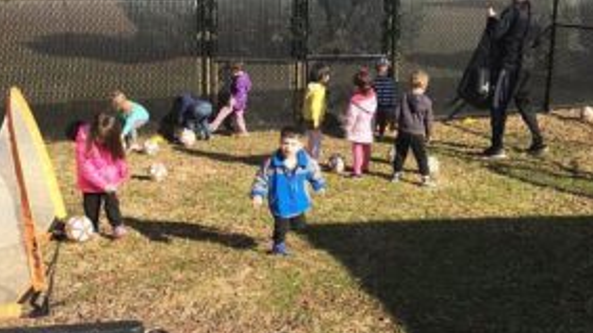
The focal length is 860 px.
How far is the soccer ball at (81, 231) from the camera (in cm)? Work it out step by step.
Edge pixels: (63, 232), (95, 232)
Physical size ≈ 26.7 cm
Size in the image = 95 - 63 = 32 px
Distance from the camera = focal length * physical size / size in the image = 860 * 26.7 / 32 = 717.6 cm
